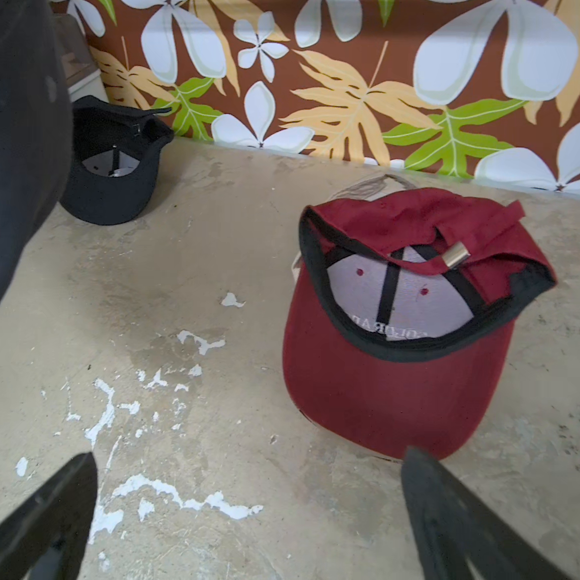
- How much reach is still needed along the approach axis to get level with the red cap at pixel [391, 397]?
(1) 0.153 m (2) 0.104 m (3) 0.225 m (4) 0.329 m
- 1
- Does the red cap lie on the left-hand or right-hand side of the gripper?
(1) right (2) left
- 1
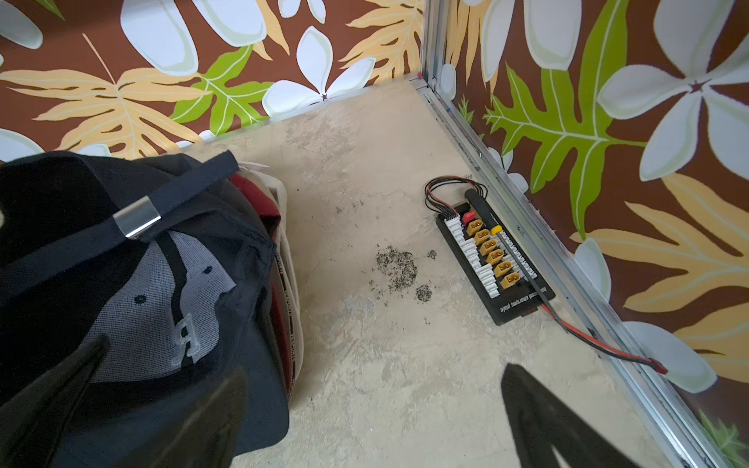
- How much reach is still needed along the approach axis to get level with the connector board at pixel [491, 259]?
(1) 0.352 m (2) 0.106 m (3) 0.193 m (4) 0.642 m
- 3
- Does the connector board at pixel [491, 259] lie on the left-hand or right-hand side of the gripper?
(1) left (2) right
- 2
